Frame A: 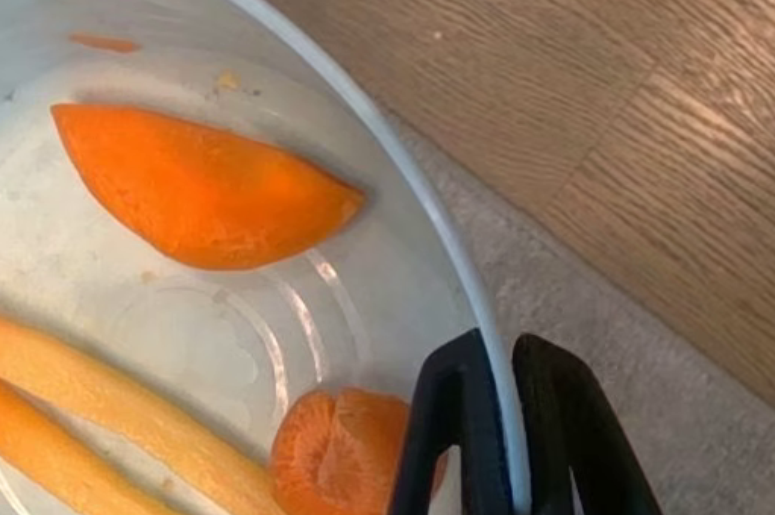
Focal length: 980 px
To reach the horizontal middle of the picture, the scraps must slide right.
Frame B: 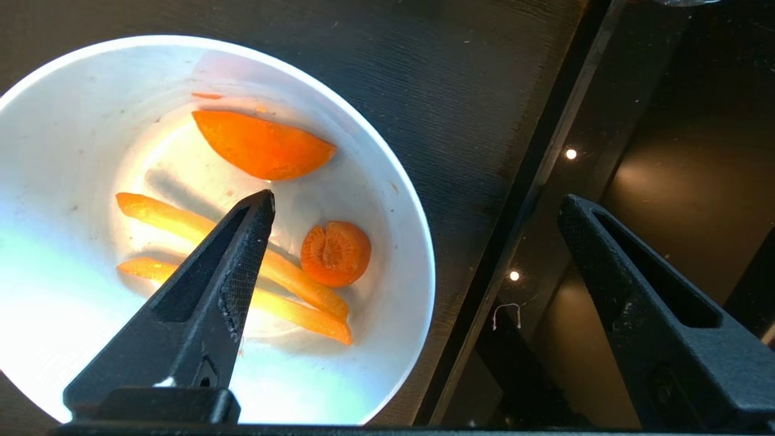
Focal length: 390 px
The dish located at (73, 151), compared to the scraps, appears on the left side in the image.
